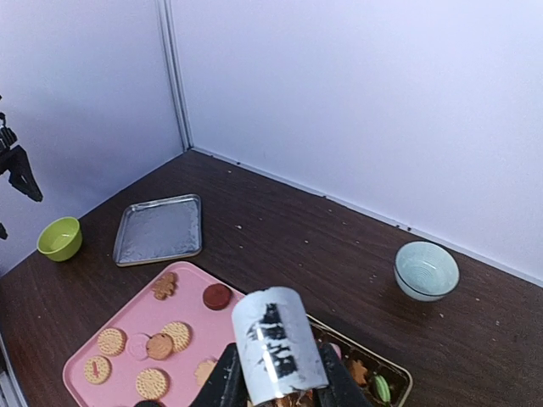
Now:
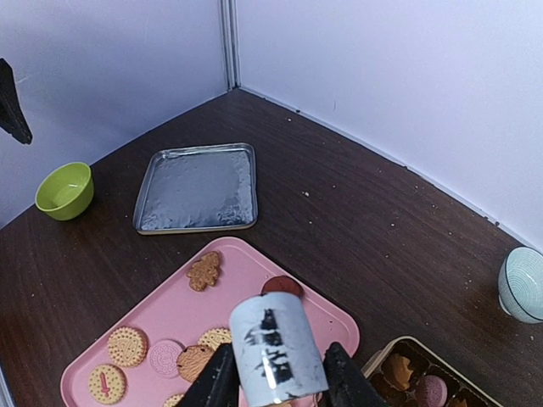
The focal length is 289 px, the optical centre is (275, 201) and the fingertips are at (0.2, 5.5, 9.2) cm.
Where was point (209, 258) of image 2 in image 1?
[167, 277]
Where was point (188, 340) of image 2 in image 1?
[153, 332]
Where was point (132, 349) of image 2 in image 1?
[115, 342]
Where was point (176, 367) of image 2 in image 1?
[145, 351]
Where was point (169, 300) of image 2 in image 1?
[140, 308]
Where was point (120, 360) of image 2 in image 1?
[106, 351]
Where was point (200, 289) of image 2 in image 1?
[161, 298]
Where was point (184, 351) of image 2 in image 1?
[150, 338]
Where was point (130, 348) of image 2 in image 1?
[113, 342]
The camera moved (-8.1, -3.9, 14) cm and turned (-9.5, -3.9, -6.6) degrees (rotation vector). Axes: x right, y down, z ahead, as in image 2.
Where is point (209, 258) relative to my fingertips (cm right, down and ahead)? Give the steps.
Match in image 1: (167, 277)
Lens distortion: too large to triangulate
Depth by eye ≈ 34.7 cm
Right of the camera ≈ -8.2 cm
Down from the camera ≈ 7.0 cm
From the fingertips = (right, down, depth) − fingertips = (-8.2, 7.0, 34.7) − (0.2, 5.5, 9.2) = (-8.4, 1.5, 25.5) cm
Is that point where the fingertips would close? no
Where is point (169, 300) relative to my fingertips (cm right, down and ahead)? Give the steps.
Match in image 1: (140, 308)
Lens distortion: too large to triangulate
Depth by eye ≈ 31.5 cm
Right of the camera ≈ -12.7 cm
Down from the camera ≈ 11.8 cm
From the fingertips = (right, down, depth) − fingertips = (-12.7, 11.8, 31.5) − (0.2, 5.5, 9.2) = (-12.9, 6.3, 22.3) cm
Is that point where the fingertips would close? no
